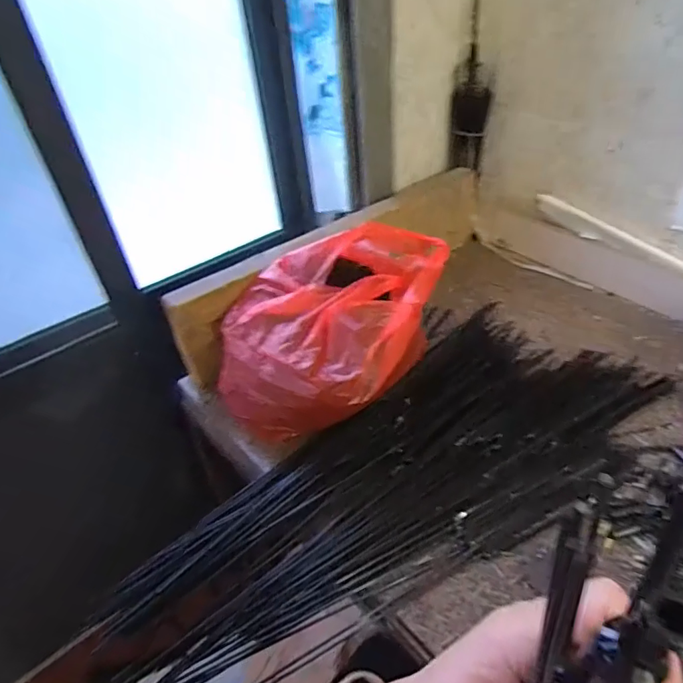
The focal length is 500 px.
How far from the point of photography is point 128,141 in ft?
2.673

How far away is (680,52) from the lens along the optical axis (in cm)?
62.0

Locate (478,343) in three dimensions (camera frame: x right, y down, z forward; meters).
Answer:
(0.191, 0.004, 0.688)

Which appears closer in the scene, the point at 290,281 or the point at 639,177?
the point at 290,281

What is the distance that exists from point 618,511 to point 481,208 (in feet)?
2.006

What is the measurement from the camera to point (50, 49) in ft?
2.099

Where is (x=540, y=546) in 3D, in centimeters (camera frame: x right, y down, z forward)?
(19.5, 20.1, 47.8)

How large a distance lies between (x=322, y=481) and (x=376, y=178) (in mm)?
504

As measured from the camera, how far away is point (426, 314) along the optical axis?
79.8 cm

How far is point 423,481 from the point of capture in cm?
53.1

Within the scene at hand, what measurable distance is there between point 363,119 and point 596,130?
0.348 m

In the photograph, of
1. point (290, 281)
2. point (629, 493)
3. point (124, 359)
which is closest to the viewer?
point (629, 493)

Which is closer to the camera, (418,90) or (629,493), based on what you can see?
(629,493)

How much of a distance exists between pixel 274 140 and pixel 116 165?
311 mm

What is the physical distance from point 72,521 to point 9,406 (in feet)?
1.552

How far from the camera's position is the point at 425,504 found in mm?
516

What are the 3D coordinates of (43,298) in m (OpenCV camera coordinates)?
(-0.649, -0.091, 1.134)

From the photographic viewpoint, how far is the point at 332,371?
53.1 centimetres

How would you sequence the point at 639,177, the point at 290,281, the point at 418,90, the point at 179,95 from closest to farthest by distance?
the point at 290,281 → the point at 639,177 → the point at 418,90 → the point at 179,95

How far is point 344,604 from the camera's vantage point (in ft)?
1.521

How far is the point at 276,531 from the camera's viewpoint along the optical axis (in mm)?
511

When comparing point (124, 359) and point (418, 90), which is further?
point (124, 359)

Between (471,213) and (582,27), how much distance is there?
12.60 inches
